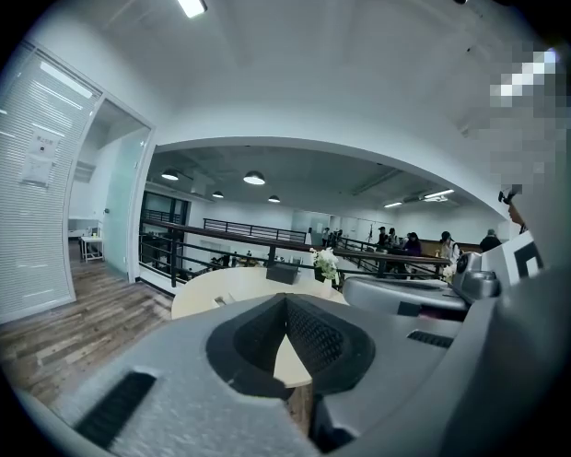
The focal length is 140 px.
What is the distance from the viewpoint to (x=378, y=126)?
130.8 centimetres

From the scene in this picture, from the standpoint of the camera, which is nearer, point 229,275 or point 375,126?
point 229,275

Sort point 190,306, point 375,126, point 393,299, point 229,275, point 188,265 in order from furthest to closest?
point 188,265 → point 375,126 → point 229,275 → point 190,306 → point 393,299

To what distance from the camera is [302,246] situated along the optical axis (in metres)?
1.450

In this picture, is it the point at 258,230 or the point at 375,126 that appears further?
the point at 258,230

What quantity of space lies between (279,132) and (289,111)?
351 mm

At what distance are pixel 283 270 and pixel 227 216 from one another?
6.151m

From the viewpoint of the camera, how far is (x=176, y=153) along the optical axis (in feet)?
12.186

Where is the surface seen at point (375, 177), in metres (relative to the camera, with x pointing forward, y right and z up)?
(4.480, 3.340, 1.894)

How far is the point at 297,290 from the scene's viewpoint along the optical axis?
2.847ft

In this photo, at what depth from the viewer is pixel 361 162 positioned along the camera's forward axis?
12.379 ft

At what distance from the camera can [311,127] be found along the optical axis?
1374 mm

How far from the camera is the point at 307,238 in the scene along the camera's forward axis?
6.429 meters

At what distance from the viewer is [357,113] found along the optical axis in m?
1.320

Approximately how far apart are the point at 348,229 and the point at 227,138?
6099 mm

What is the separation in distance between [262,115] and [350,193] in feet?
19.083

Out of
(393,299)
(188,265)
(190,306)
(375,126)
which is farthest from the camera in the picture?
(188,265)

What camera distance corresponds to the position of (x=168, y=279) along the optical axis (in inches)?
68.12

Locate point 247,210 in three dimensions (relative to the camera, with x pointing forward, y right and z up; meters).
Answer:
(6.450, -1.820, 0.857)

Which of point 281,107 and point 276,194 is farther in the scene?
point 276,194

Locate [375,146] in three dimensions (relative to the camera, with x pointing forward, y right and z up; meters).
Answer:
(1.326, 1.055, 0.954)

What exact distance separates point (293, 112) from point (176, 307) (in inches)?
80.76

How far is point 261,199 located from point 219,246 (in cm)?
301.4
